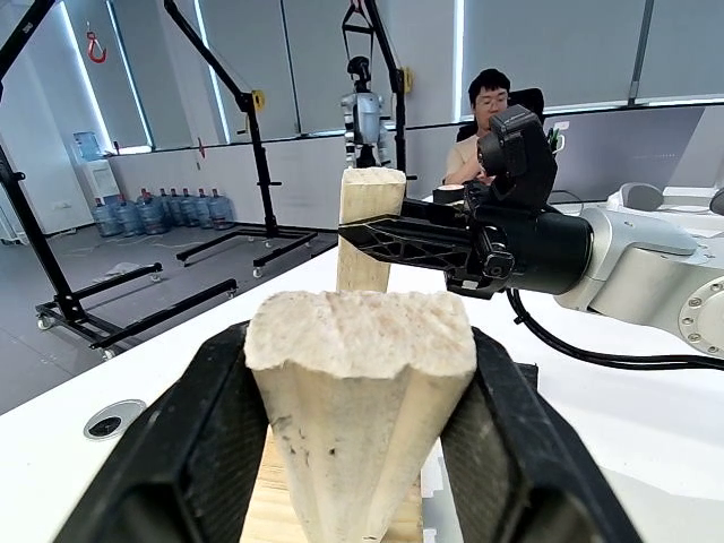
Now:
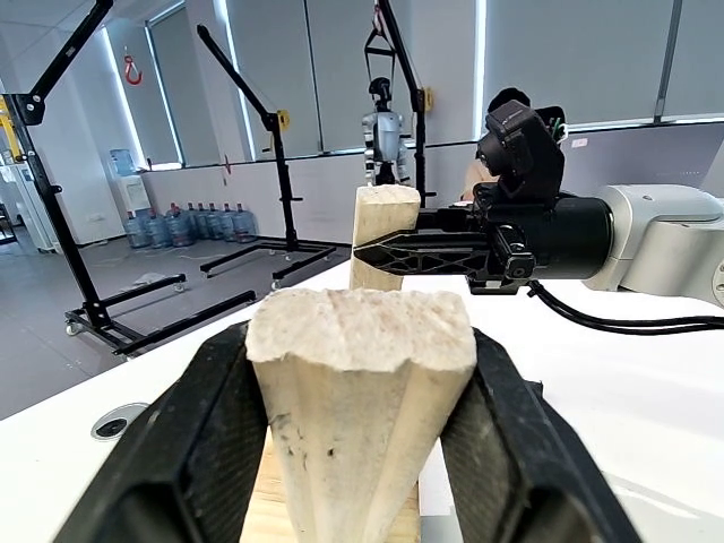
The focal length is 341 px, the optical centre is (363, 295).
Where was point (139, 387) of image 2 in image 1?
[131, 385]
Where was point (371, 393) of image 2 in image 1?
moved
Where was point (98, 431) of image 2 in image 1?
[91, 430]
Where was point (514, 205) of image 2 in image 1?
moved
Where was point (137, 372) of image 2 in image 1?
[126, 370]
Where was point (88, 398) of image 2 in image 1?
[77, 398]
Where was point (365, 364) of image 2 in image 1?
moved
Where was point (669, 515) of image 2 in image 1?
[655, 486]
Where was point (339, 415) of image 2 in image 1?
moved
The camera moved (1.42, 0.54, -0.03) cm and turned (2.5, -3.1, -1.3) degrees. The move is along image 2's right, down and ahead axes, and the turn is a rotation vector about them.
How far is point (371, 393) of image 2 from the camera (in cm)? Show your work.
In image 1: it moved, so can't triangulate
Depth ≈ 6.5 cm
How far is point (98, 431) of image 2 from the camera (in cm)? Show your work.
In image 1: (91, 430)
Lens distortion: small
Without the rotation = (91, 430) rotated by (-2.5, 3.1, 1.3) degrees = (113, 436)
Shift in x = 113 − 98 = 15 px
Pixels from centre = 113 − 363 = -250 px
Depth = (focal length × move right − pixels from centre × move ahead) ÷ shift = (341 × 1.42 − (-250) × (-0.03)) ÷ 15 = (484.22 − 7.5) ÷ 15 = 476.72 ÷ 15 = 31.8 cm
